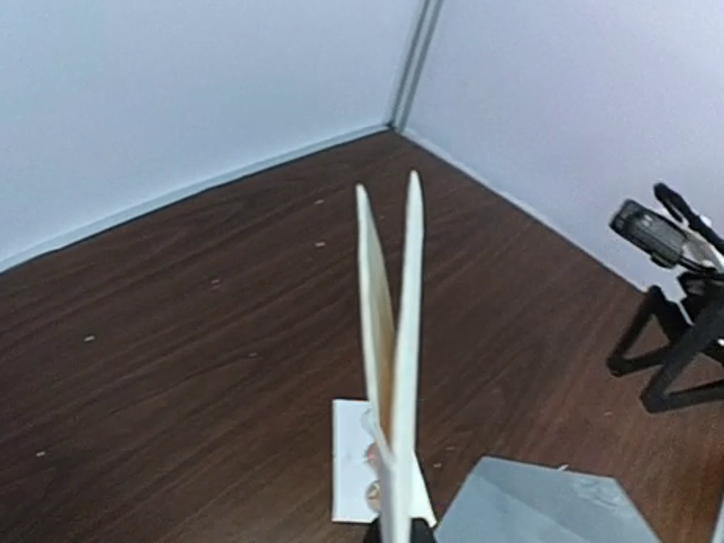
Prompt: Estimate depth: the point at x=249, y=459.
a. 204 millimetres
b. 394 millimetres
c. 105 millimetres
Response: b

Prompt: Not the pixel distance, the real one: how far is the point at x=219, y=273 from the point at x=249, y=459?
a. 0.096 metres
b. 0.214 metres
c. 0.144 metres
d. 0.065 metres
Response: b

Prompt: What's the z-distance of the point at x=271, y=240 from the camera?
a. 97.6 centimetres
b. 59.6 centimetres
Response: b

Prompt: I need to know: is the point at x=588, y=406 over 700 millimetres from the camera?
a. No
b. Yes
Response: a

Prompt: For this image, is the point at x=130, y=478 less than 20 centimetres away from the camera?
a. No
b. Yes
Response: a

